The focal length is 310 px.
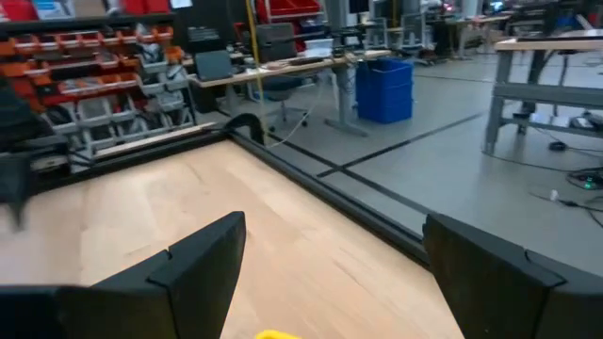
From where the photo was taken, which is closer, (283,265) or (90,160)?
(283,265)

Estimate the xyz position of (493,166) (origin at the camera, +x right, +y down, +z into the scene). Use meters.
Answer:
(1.456, -0.053, 2.326)

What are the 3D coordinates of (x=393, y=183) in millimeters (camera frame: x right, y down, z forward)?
(665, 74, 2248)

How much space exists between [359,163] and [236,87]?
5.099 feet

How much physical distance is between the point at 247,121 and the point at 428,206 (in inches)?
61.11

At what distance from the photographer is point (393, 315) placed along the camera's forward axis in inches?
10.24

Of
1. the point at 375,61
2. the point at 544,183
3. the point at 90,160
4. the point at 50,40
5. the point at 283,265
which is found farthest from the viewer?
the point at 375,61

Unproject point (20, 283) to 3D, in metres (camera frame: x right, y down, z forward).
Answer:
(-0.328, 0.129, 0.353)

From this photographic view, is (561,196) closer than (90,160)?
No

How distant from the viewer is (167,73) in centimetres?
209.2

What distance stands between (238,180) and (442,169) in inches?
85.63

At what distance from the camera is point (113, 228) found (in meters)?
0.426

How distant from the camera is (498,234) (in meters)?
1.634

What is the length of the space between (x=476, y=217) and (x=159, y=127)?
7.111 ft

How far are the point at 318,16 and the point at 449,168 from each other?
3.170 metres

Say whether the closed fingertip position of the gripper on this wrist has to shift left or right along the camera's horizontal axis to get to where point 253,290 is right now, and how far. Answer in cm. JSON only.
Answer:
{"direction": "left", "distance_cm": 5.9}

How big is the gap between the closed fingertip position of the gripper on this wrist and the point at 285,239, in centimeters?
26.7

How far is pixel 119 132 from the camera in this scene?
2.027m

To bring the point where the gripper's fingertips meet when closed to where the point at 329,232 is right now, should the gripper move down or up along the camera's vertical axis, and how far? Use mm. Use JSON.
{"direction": "down", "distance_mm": 53}

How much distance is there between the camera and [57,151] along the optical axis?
0.345 m

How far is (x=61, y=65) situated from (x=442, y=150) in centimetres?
285.4

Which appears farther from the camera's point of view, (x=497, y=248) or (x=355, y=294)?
(x=355, y=294)

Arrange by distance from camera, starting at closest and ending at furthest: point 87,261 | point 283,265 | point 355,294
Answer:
point 355,294 < point 283,265 < point 87,261

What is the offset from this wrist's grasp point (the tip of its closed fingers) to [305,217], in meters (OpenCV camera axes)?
(-0.007, 0.040, 0.297)

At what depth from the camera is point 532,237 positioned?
1.584m

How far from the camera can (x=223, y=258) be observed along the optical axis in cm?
8.5

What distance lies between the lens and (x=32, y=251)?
396 mm
